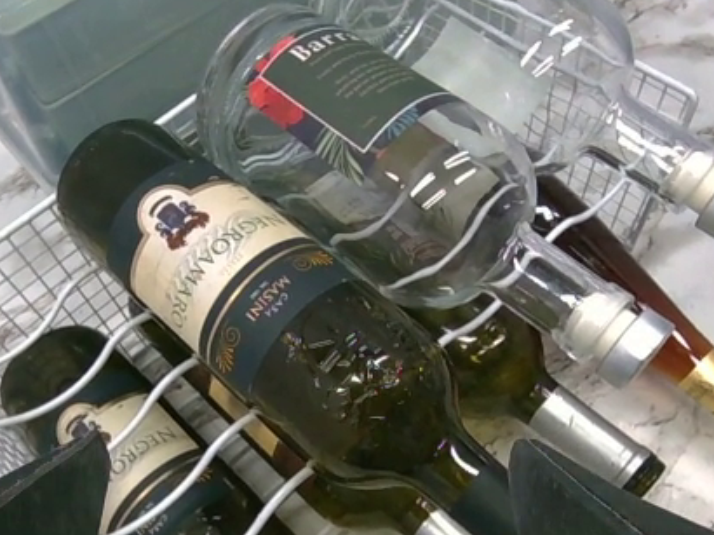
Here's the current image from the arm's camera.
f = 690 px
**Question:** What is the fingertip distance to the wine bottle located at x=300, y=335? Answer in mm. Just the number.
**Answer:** 119

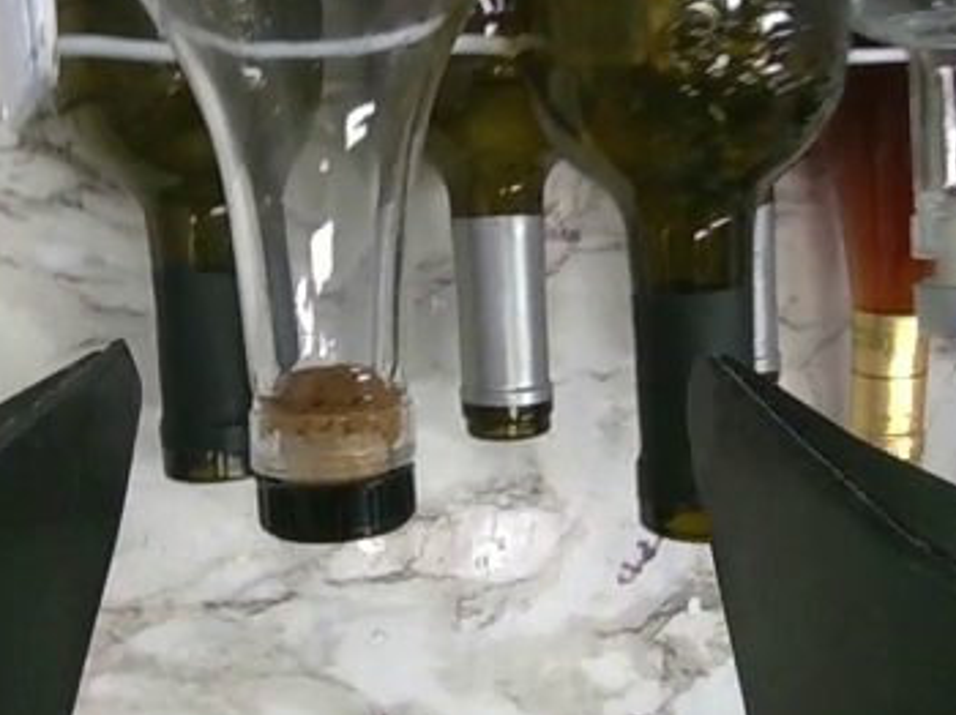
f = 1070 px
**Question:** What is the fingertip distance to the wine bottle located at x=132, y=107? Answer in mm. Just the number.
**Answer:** 151

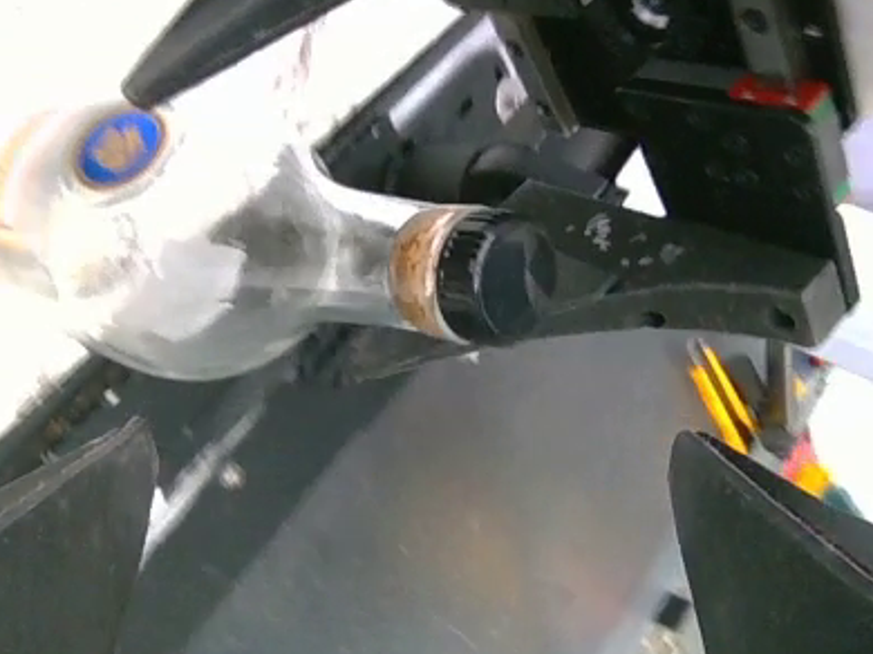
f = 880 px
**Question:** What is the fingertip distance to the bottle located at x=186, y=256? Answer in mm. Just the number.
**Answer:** 102

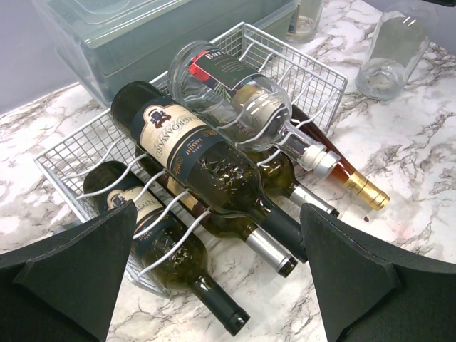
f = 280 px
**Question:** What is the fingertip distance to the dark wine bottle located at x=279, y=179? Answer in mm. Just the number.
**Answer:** 267

